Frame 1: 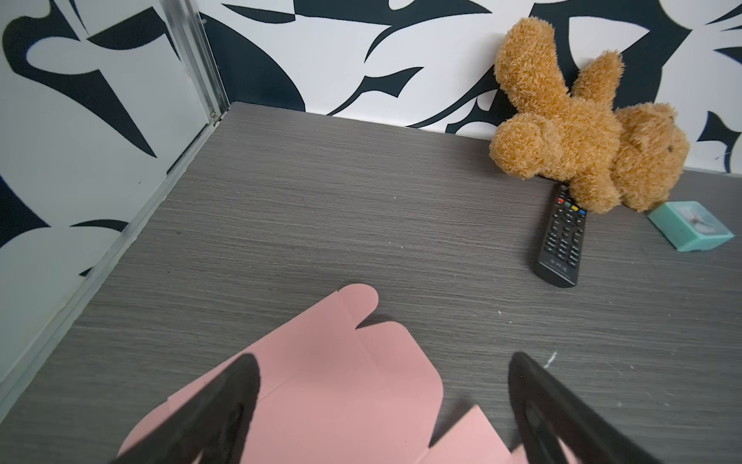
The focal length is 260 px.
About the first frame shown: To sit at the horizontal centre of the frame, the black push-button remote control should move left.
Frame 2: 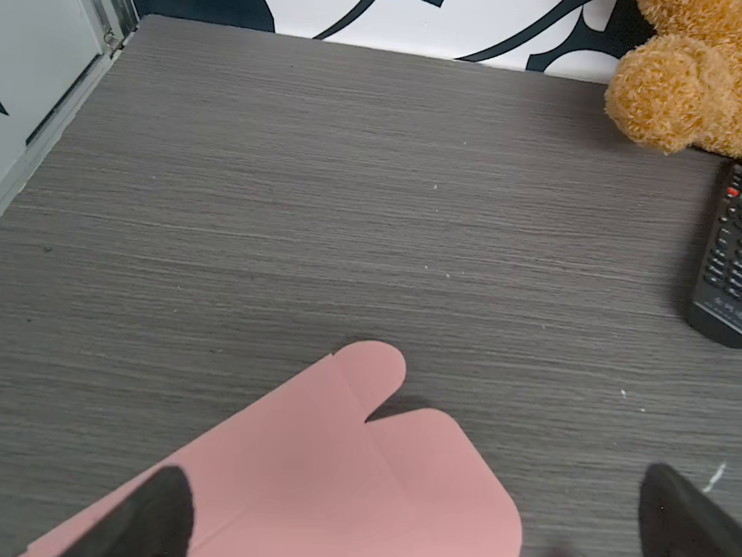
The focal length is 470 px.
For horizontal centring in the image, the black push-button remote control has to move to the left.
